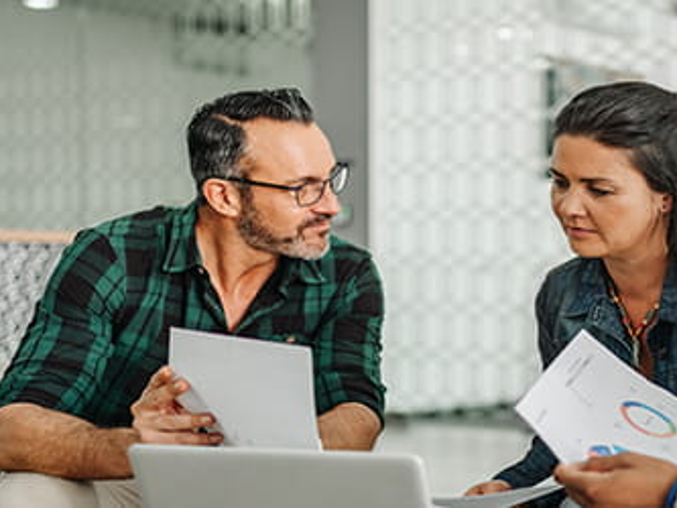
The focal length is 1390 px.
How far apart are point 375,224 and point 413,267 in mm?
246

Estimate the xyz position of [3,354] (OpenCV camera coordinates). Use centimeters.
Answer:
(-105, 31, 431)

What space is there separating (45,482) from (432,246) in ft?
14.0

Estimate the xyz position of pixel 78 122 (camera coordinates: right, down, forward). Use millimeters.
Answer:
(-1267, -638, 6732)

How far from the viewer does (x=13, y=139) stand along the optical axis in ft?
22.4

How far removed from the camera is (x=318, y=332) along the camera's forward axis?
1.94 meters

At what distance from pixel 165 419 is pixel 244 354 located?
223 millimetres

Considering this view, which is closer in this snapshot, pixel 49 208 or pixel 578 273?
pixel 578 273

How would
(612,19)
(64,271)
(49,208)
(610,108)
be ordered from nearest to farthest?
(610,108)
(64,271)
(612,19)
(49,208)

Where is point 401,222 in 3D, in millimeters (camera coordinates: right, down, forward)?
(265, -133, 5904)

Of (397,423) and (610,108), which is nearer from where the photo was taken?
(610,108)

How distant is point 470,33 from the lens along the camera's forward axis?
5722 millimetres

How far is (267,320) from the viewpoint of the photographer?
6.29 ft

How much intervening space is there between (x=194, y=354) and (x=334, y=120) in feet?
14.5

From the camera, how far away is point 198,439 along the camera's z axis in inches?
62.7

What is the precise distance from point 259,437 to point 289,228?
44 centimetres

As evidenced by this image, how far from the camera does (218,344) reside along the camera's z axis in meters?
1.42

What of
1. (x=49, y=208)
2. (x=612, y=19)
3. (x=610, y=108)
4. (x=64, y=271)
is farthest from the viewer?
(x=49, y=208)

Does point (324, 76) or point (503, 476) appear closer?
point (503, 476)

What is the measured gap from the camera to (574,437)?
4.07 feet

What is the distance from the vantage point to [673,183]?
62.7 inches

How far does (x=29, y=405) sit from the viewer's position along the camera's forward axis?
1.75m

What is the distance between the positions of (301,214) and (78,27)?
5.08 meters
